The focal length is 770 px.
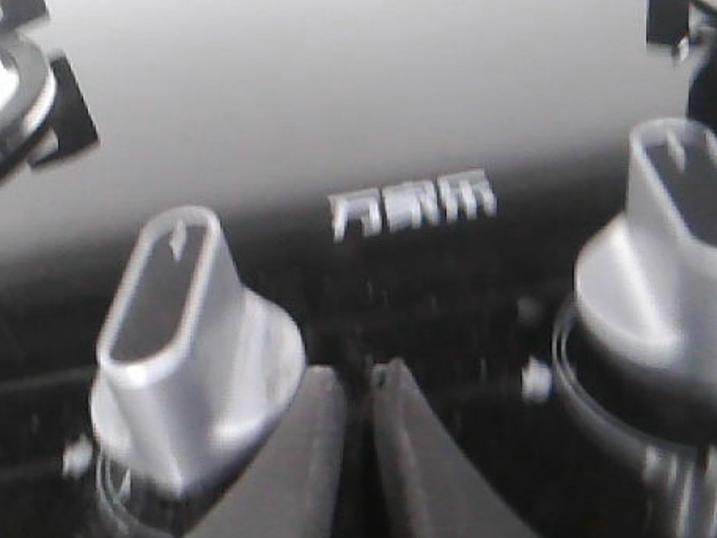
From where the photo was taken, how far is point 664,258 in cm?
14.1

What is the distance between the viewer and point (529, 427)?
0.526 feet

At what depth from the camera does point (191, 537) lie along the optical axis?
6.6cm

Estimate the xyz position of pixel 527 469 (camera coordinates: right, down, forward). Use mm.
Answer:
(32, 38, 153)

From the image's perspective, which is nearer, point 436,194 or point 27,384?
point 27,384

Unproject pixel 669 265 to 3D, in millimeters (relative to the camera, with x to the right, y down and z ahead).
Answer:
(55, -1, 140)

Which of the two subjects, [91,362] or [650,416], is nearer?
[650,416]

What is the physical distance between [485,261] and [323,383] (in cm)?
10.7

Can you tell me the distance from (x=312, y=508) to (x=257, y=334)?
0.095 m

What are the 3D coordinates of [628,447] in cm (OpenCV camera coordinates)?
(5.2, 3.4, 15.4)

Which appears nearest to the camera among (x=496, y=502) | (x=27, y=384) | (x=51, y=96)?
(x=496, y=502)

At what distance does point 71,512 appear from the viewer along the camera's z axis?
0.537ft

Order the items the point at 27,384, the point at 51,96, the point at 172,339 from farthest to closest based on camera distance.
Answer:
the point at 51,96 > the point at 27,384 > the point at 172,339

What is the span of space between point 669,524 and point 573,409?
28 mm

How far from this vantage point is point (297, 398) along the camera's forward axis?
0.326 feet

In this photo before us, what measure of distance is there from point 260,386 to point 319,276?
0.058 metres

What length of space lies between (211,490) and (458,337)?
64mm

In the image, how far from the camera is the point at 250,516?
2.68 inches

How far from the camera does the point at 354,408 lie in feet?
0.325

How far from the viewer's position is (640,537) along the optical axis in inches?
5.52

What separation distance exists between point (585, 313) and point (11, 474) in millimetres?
127

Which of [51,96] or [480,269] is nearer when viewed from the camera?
[480,269]

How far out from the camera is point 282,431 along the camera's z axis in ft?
0.289
